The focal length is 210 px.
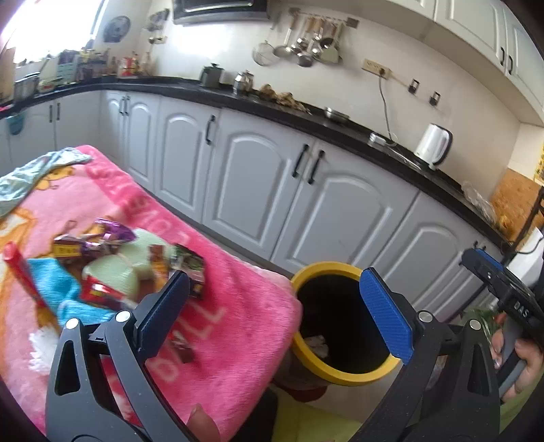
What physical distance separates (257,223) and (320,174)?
1.166ft

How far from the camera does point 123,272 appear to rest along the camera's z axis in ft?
0.63

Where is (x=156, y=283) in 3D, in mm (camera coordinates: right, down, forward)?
(-133, 77, 205)

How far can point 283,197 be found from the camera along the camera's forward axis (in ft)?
2.63

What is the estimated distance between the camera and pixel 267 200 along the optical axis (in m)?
0.84

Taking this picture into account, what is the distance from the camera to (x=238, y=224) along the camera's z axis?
0.95 metres

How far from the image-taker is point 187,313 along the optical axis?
216mm

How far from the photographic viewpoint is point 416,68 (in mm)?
739

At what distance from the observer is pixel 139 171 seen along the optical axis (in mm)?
1111

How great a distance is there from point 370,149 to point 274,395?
0.67 metres

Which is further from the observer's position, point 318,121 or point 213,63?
point 213,63

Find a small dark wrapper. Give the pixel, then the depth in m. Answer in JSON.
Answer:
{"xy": [181, 346], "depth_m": 0.174}

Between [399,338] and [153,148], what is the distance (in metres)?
1.23

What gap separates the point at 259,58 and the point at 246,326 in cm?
139.5

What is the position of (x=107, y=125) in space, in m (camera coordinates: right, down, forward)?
(-1.239, -0.683, 1.100)

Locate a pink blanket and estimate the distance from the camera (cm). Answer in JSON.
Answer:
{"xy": [237, 322], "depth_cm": 22.5}

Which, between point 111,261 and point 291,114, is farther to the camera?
point 291,114

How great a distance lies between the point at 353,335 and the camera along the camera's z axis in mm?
447

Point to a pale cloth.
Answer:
(30, 173)

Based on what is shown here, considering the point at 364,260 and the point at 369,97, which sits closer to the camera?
the point at 364,260
